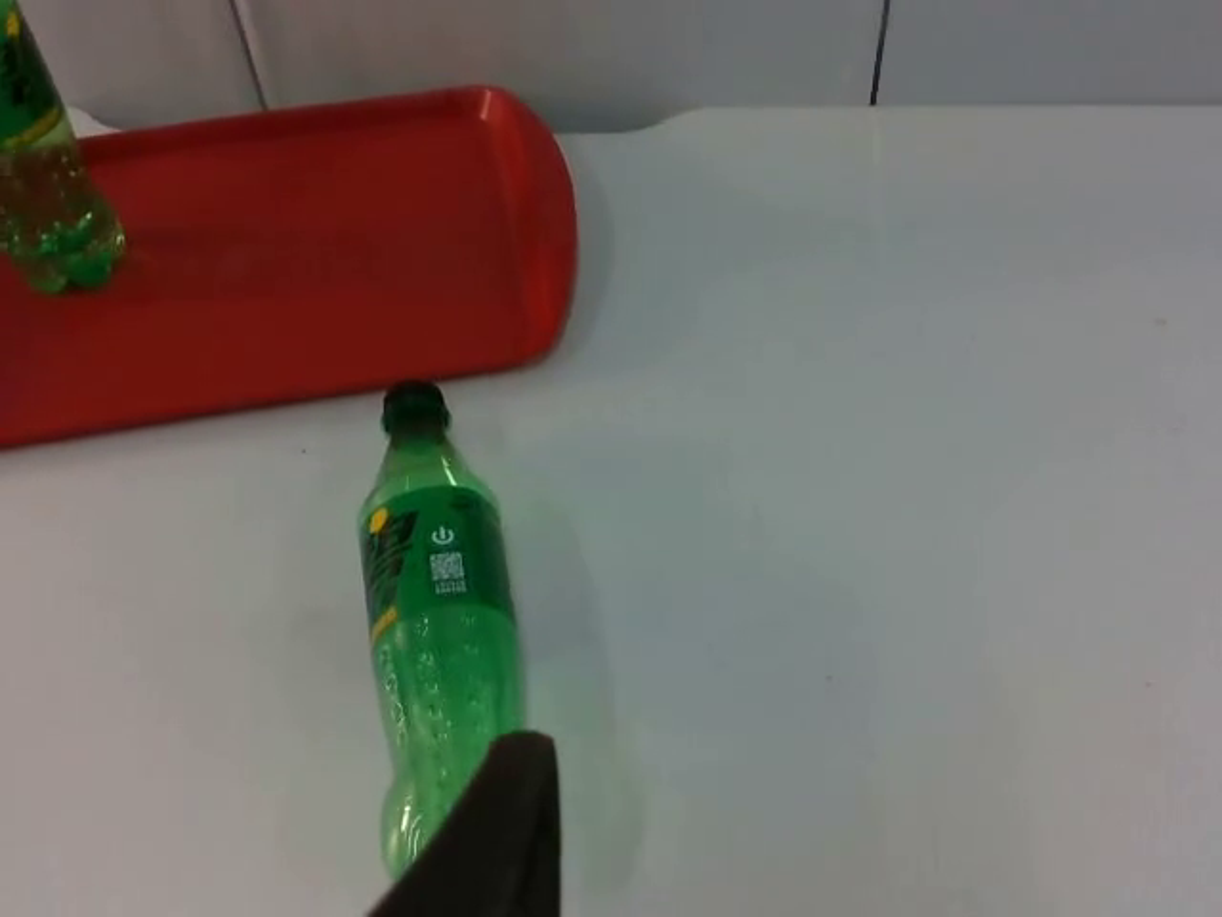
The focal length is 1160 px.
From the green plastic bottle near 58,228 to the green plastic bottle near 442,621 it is 35.6 cm.
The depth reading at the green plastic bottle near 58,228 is 62.7 cm.
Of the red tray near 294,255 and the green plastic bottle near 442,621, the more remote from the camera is the red tray.
